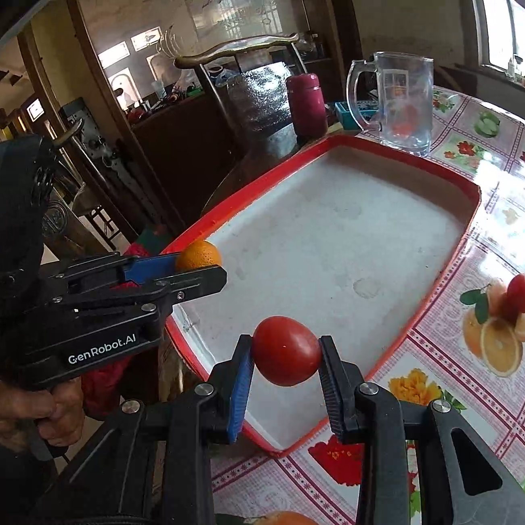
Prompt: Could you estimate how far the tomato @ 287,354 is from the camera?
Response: about 0.103m

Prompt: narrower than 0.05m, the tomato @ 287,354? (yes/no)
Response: yes

